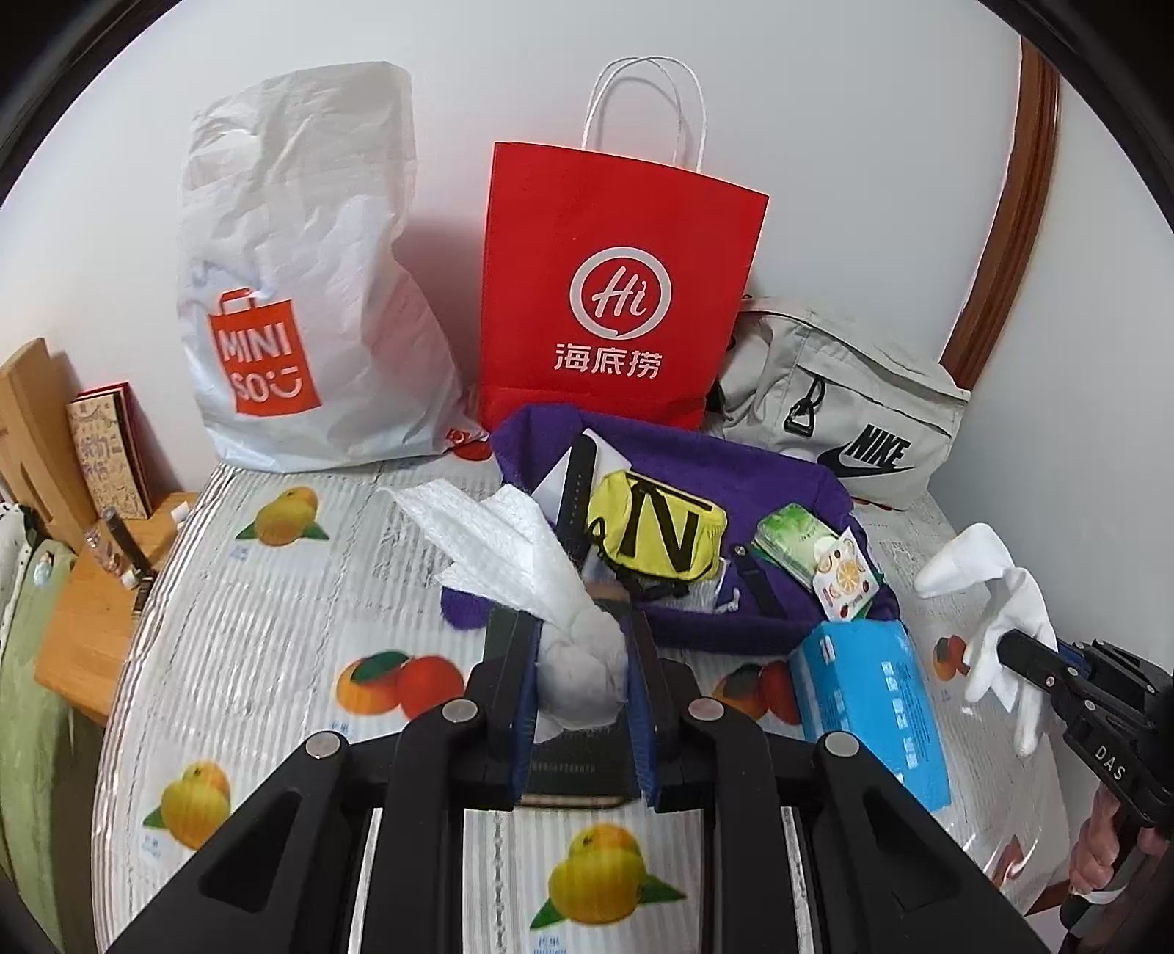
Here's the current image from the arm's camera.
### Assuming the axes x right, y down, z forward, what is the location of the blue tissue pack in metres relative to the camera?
(0.186, 0.124, 0.222)

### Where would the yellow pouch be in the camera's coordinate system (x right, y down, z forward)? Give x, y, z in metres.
(0.060, 0.017, 0.331)

